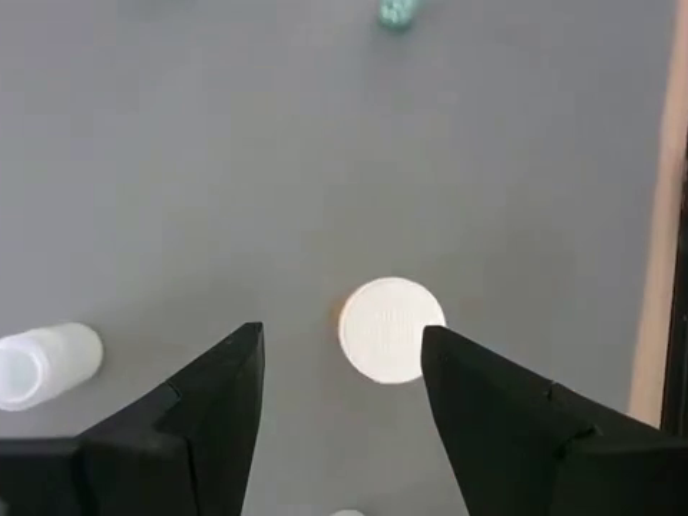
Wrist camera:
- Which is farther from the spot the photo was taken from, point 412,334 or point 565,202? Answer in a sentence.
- Comparing point 412,334 with point 565,202, the object at greater depth is point 565,202.
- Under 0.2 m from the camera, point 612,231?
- No
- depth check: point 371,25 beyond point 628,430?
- Yes
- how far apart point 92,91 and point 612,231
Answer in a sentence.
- The actual distance between point 92,91 and point 612,231 is close to 0.312 m.
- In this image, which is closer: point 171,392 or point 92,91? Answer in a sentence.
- Comparing point 171,392 with point 92,91, the nearer to the camera is point 171,392.
